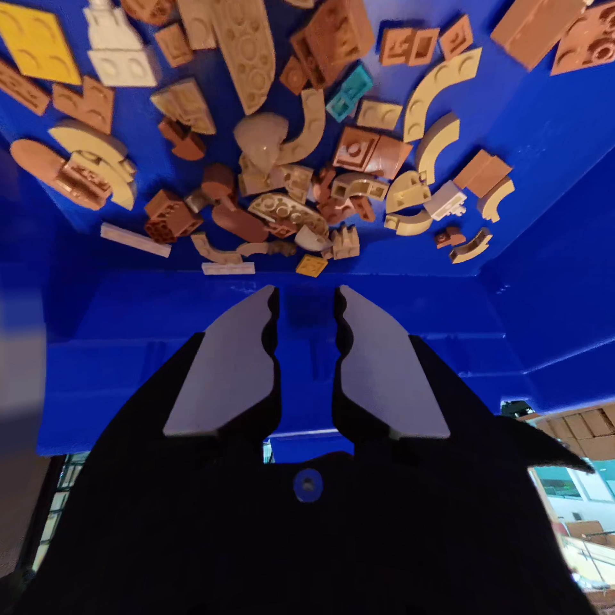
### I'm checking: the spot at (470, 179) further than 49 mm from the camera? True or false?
true

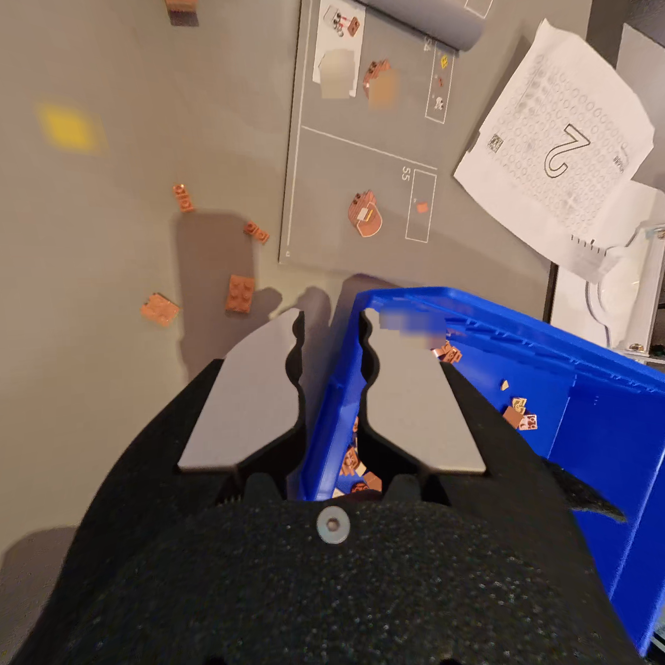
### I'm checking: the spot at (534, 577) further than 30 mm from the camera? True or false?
true

